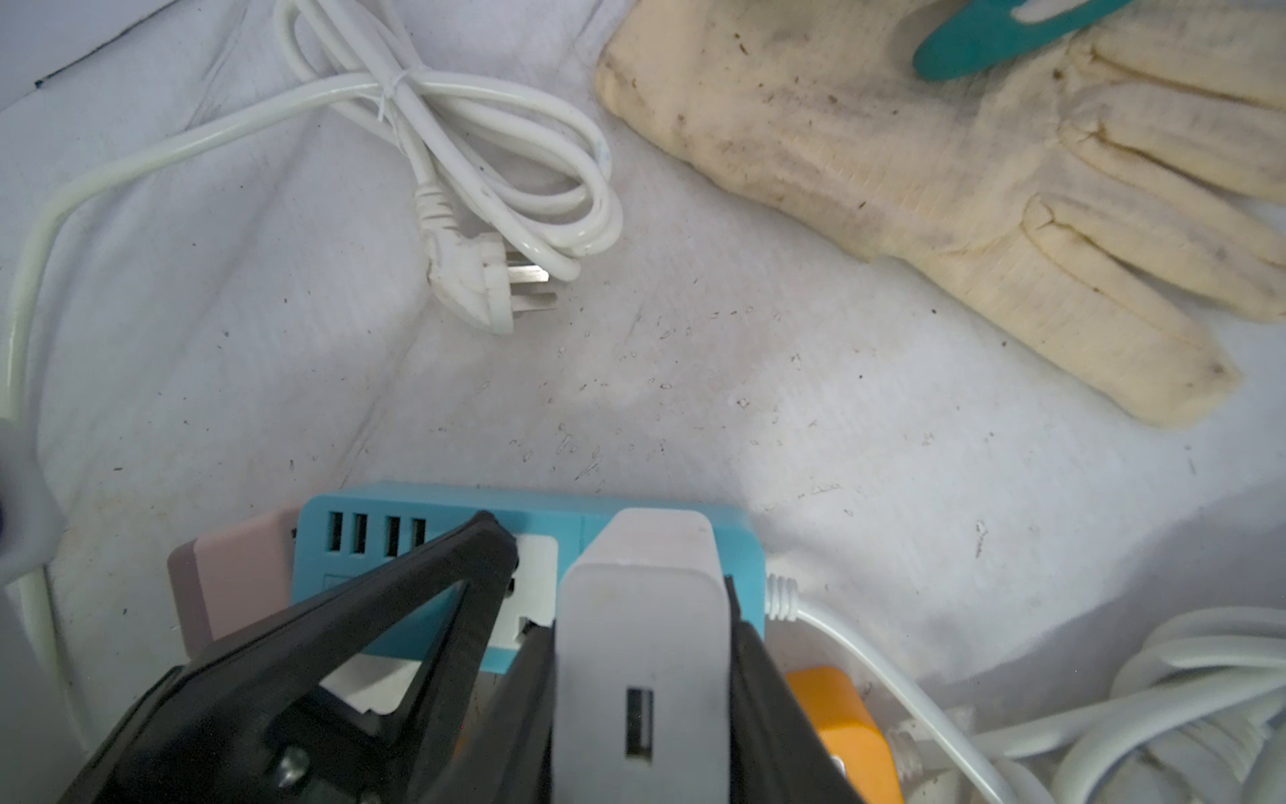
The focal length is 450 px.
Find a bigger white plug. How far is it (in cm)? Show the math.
Location: (475, 272)
Edges: (442, 301), (497, 233)
Span in pixels = sqrt((497 - 442)^2 + (301 - 233)^2) = 87 px
Actual span: about 2.9 cm
Distance = focal length * actual span / span in pixels = 450 * 2.9 / 87 = 15.0 cm
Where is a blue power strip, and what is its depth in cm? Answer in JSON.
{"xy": [359, 526], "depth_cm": 15.3}
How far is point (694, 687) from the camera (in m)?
0.079
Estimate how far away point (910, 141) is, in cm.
15.9
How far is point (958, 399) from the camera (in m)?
0.165
